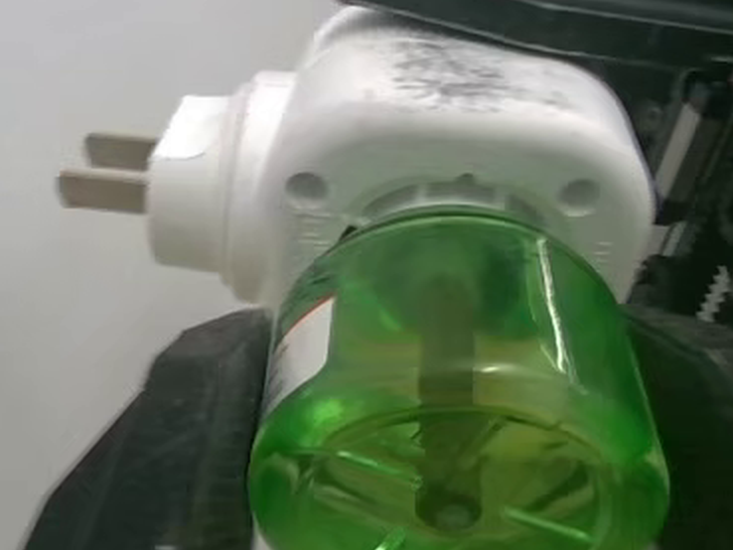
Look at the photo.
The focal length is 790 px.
Operator: How far does the camera sit from the spot at 344,545? Spell it out.
Robot: Eight centimetres
Operator: How far is the spot at 306,145 from where the picture was taken? Spell it out.
Robot: Nine centimetres
Operator: Less than 19 centimetres between the lens and the spot at 511,128? Answer yes or no.
Robot: Yes
